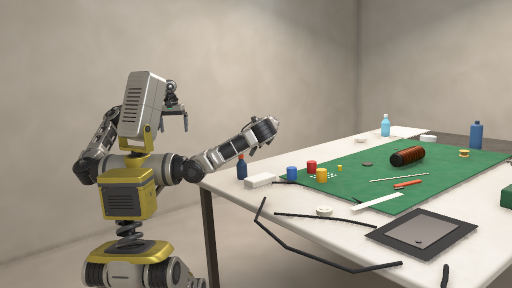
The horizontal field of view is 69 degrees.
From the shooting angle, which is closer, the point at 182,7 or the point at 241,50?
the point at 182,7

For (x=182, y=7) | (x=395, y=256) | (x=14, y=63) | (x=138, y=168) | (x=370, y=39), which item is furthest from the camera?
(x=370, y=39)

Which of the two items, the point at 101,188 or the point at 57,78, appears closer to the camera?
the point at 101,188

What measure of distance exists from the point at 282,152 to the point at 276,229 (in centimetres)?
139.4

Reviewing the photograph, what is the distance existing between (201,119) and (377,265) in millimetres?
2712

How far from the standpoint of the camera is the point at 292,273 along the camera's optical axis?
2.46 m

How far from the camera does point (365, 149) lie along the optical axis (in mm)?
2564

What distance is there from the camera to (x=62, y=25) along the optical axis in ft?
9.21

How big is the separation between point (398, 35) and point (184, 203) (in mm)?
3091

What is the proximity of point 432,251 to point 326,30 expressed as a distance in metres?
3.69

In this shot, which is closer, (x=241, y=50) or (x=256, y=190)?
(x=256, y=190)

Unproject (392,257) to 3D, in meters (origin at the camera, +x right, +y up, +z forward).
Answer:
(0.448, -0.372, 1.223)

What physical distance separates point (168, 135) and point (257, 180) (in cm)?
174.1

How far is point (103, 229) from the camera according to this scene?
322.1 cm

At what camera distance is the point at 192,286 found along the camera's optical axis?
159.0 cm

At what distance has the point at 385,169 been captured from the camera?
206.4cm

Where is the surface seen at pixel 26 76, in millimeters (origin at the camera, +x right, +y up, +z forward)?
(-1672, 492, 2718)

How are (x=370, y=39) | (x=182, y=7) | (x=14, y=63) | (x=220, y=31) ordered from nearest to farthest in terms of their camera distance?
1. (x=14, y=63)
2. (x=182, y=7)
3. (x=220, y=31)
4. (x=370, y=39)

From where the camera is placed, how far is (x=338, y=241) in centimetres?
134.7

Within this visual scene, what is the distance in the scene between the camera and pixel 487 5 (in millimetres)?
3579

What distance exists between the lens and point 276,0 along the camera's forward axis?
396.7 cm

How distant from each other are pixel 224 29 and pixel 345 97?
1.98 meters

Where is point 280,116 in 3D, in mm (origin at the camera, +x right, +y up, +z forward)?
(279, 313, 4242)
